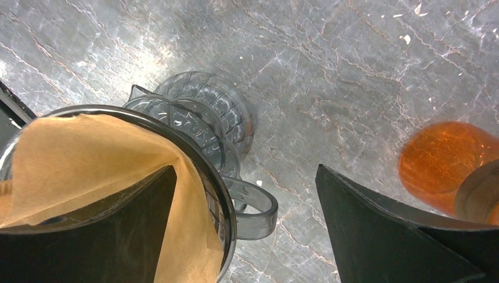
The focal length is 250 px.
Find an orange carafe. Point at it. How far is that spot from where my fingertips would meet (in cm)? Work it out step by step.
Where the fingertips would meet: at (244, 172), depth ≈ 14.9 cm
Orange carafe: at (448, 150), depth ≈ 26.0 cm
Forward = object depth − fingertip depth = 26.0 − 14.9 = 11.1 cm
Right of the fingertips ≈ 20.9 cm
Down from the fingertips ≈ -0.9 cm
Total distance = √(forward² + right² + down²) = √(11.1² + 20.9² + (-0.9)²) = 23.7 cm
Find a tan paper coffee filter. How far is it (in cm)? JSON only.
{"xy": [85, 155], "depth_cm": 10.4}
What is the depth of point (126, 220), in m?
0.09
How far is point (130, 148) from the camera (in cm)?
10.5
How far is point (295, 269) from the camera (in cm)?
32.5
